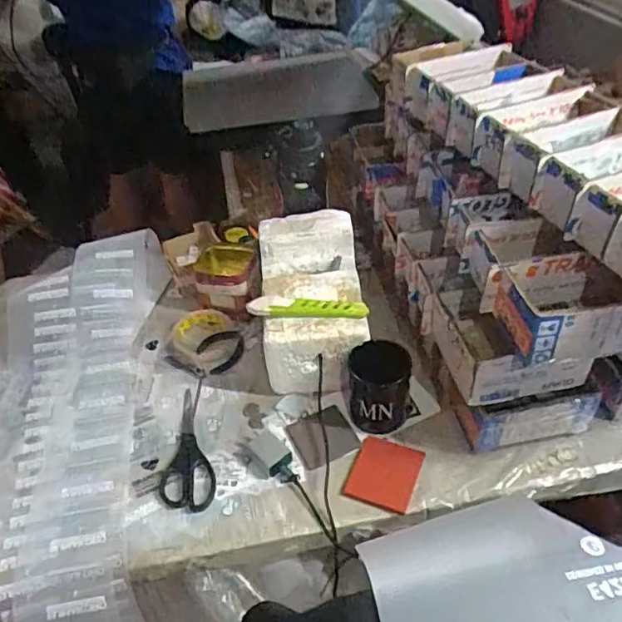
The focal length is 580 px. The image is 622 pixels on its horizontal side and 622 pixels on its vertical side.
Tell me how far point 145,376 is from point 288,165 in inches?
15.15

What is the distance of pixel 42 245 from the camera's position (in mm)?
2524

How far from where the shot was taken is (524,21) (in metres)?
1.471

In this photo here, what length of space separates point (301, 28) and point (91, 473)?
2.139 m

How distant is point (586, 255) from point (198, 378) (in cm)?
55.1

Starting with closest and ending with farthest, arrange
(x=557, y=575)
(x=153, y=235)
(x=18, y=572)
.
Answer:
(x=557, y=575) < (x=18, y=572) < (x=153, y=235)

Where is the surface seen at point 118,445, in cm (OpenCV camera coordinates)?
(-26.1, 18.2, 79.0)

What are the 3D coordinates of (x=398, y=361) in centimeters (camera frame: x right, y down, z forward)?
(11.2, 6.4, 74.2)

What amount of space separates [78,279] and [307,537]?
60.2 centimetres

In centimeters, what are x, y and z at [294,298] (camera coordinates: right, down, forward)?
(-2.3, -1.7, 81.2)

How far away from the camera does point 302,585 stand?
2.408ft

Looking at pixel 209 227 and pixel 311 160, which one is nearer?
pixel 311 160

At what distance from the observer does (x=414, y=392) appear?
796 millimetres

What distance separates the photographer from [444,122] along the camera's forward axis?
86.1 centimetres

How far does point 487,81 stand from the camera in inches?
33.83

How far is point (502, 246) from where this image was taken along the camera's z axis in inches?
28.75

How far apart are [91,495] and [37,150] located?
2203mm

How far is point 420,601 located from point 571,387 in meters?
0.347

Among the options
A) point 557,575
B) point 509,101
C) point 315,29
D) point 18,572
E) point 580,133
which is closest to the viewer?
point 557,575

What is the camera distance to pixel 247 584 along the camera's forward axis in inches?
27.32

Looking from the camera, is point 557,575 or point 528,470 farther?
point 528,470

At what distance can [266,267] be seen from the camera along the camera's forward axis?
2.894 feet

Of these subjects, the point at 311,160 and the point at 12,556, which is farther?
the point at 311,160
